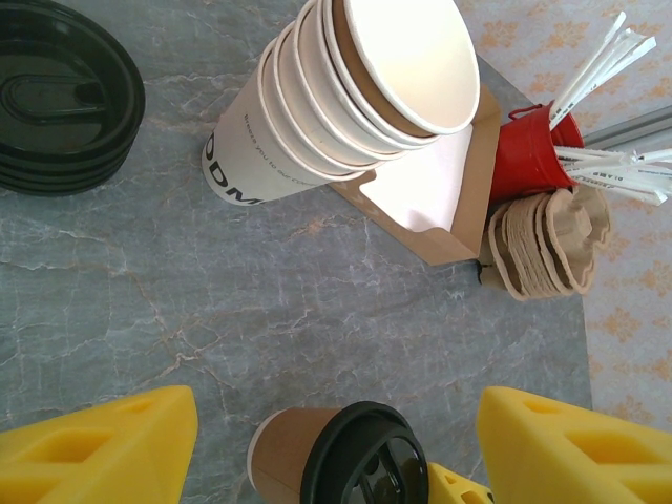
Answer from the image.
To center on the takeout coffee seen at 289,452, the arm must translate left.
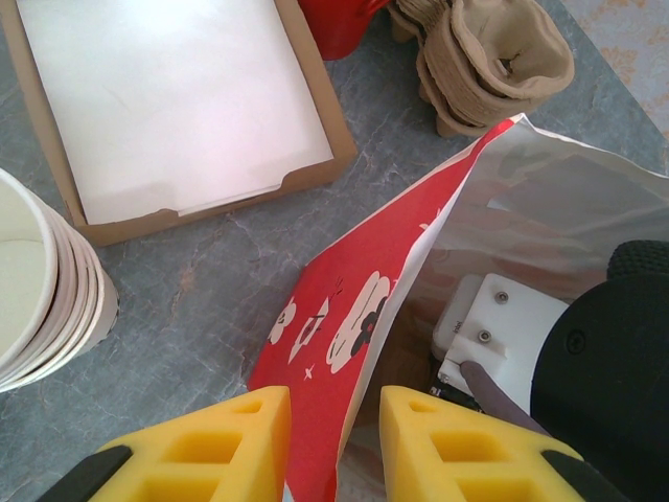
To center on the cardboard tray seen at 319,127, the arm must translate left.
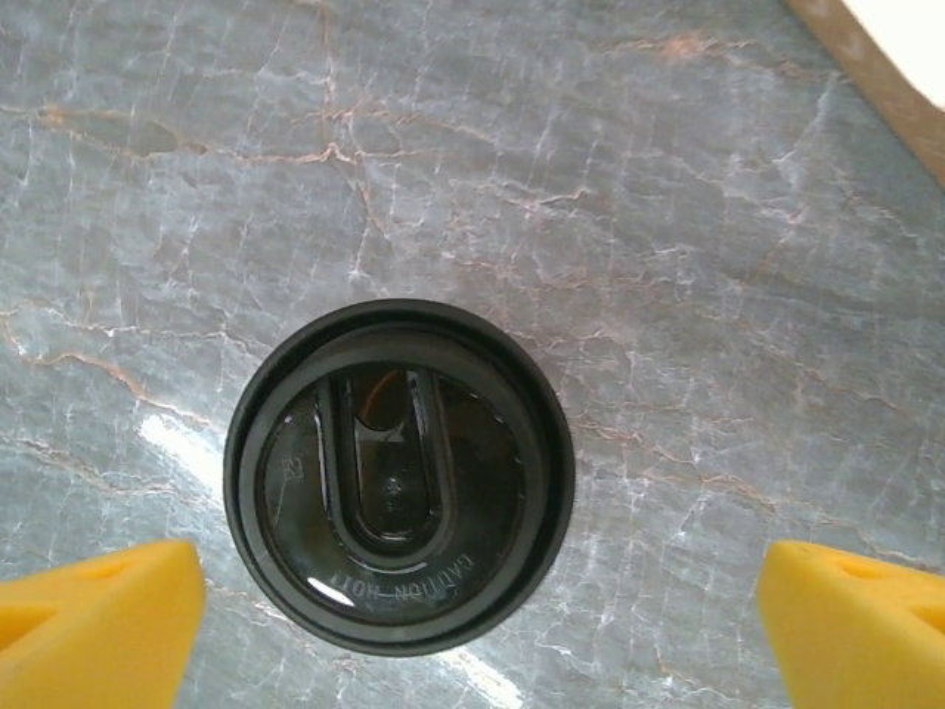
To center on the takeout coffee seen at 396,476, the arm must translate left.
